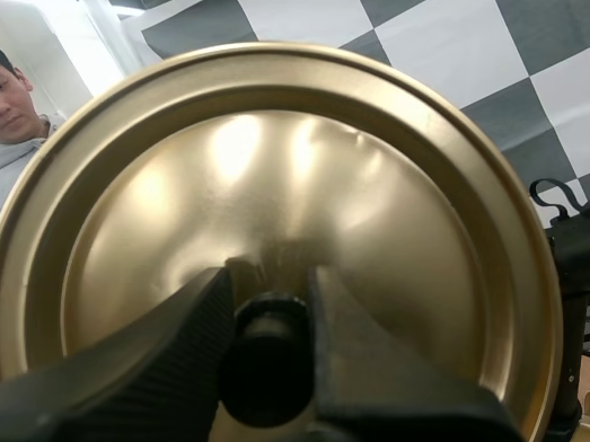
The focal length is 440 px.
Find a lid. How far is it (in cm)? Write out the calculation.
Pixel: (271, 160)
Opposite edges: (9, 199), (550, 257)
Span in the image = sqrt((550 - 9)**2 + (257 - 199)**2) = 544 px
Actual span ~ 17.6 cm
Distance = focal length * actual span / span in the image = 440 * 17.6 / 544 = 14.2 cm
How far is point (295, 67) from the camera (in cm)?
14.5
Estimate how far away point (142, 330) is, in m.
0.084
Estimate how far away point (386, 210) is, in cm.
14.7
